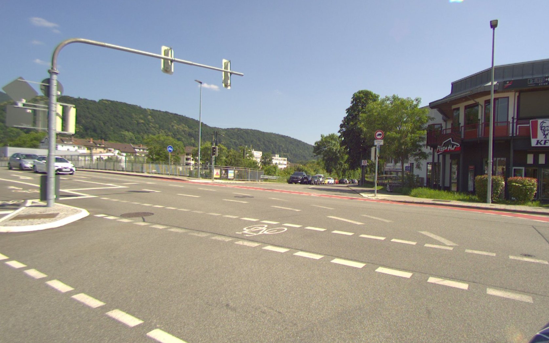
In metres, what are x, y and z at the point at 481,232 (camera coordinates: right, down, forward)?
(4.98, 1.42, 7.70)

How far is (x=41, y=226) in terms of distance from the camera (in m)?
7.42

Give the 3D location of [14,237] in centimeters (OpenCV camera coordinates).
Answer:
(-508, 124, 654)

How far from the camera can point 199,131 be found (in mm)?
32274

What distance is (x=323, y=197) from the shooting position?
17.0 meters

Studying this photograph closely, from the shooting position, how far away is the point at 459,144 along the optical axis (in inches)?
891

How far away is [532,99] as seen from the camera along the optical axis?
20.6 meters

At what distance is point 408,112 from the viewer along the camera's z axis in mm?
25189

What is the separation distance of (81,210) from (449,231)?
9972 mm

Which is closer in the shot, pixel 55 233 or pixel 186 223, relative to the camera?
pixel 55 233

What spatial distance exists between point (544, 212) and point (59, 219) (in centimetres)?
1790

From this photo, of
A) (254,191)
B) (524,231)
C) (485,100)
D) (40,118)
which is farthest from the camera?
(485,100)

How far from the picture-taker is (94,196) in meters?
14.1

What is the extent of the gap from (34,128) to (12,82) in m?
1.32

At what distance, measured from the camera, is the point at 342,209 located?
37.3 ft

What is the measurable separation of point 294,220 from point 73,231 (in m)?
5.17

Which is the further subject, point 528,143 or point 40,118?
point 528,143

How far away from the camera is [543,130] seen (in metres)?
18.9

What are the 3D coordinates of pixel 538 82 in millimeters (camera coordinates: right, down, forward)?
(16229, -5241, 19527)

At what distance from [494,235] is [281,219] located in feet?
17.1

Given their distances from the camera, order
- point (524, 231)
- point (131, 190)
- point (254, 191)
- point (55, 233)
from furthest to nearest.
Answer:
point (254, 191) > point (131, 190) > point (524, 231) > point (55, 233)

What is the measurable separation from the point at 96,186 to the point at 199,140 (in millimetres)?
14892
